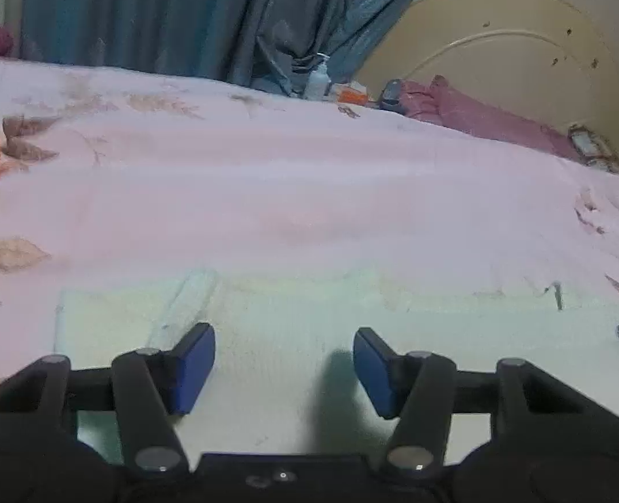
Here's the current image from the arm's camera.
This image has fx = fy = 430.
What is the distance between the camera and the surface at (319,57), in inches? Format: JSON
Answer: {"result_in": 51.5}
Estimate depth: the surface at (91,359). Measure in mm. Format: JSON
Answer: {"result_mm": 128}
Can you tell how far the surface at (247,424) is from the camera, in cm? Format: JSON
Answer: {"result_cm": 13.7}
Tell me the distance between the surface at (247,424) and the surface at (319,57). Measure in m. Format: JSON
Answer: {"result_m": 1.365}
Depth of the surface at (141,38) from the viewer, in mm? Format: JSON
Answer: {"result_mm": 1139}
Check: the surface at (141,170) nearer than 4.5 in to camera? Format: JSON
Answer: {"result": false}
